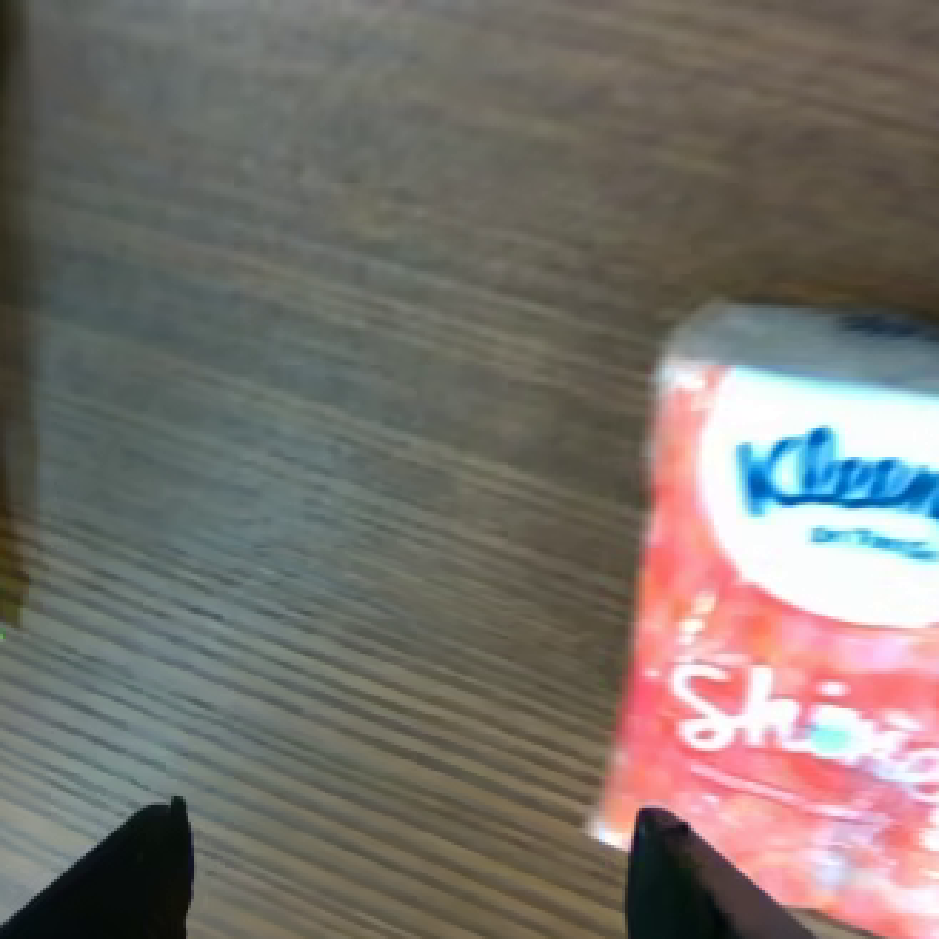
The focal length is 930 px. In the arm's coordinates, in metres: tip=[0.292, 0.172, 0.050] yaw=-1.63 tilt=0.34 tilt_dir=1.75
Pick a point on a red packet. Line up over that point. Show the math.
Red packet: at (934, 495)
Where the gripper would land: (537, 553)
Offset right in the image ~ 0.044 m
Offset up in the image ~ 0.034 m
Image right, in the arm's axes = (cos(yaw), sin(yaw)) = (cos(-1.63), sin(-1.63)) = (-0.059, -0.998)
Image up, in the arm's axes = (-sin(yaw), cos(yaw)) = (0.998, -0.059)
Move = offset right * image right + offset up * image up = 0.044 * (-0.059, -0.998) + 0.034 * (0.998, -0.059) = (0.031, -0.046) m
New position = tip + move = (0.292, 0.172) + (0.031, -0.046) = (0.323, 0.126) m
Length of the move = sqrt(0.031**2 + (-0.046)**2) = 0.055 m
Already lined up (within 0.02 m)? 0.055 >= 0.02, so no
